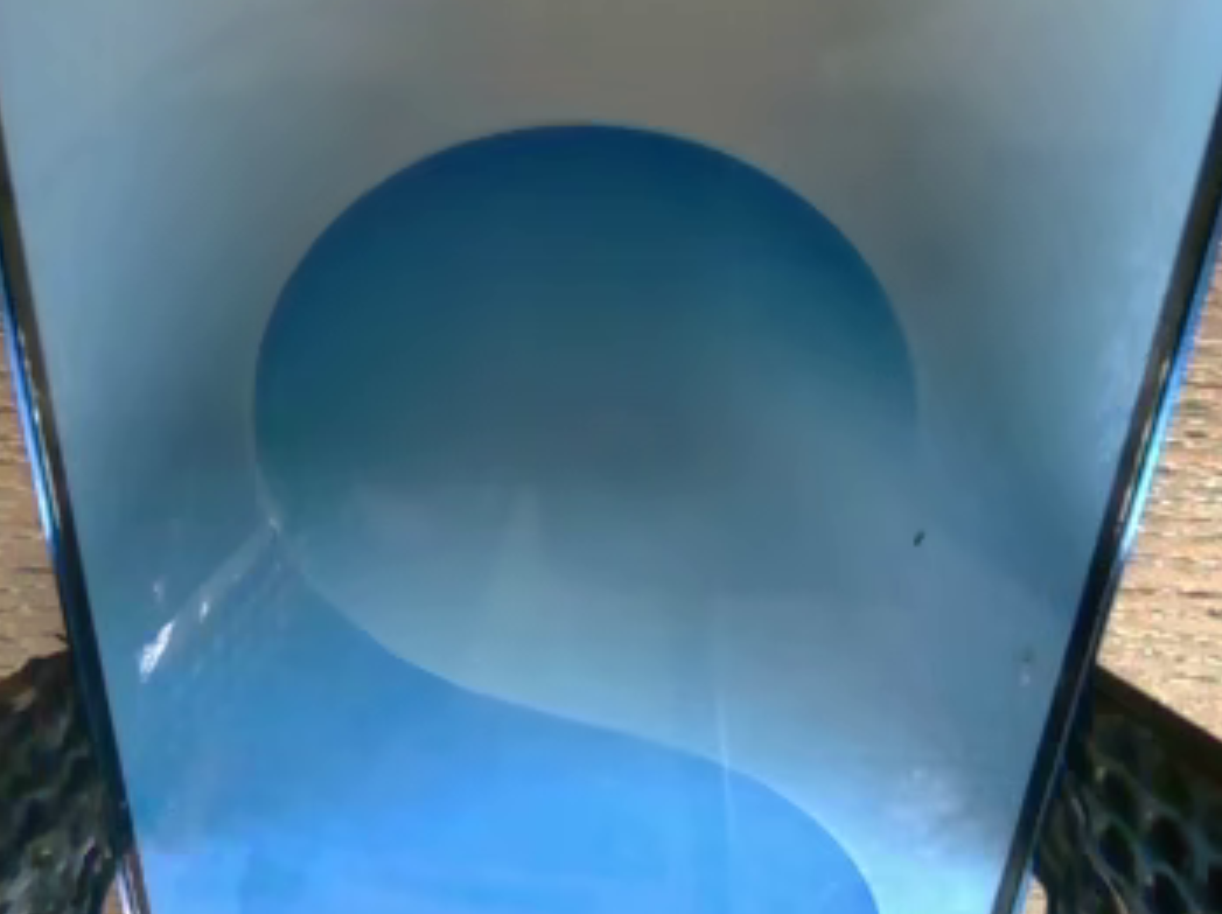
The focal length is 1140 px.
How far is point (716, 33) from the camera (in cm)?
6.7
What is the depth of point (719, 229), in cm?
7.1
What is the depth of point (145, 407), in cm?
7.6
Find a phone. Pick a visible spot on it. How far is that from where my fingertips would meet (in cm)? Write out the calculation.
Where the fingertips would meet: at (584, 713), depth ≈ 9.5 cm
Phone: at (611, 47), depth ≈ 6.7 cm
Ahead = object depth − fingertip depth = 6.7 − 9.5 = -2.8 cm
Right of the fingertips ≈ 0.2 cm
Down from the fingertips ≈ -4.9 cm
Total distance = √(ahead² + right² + down²) = √((-2.8)² + 0.2² + (-4.9)²) = 5.6 cm
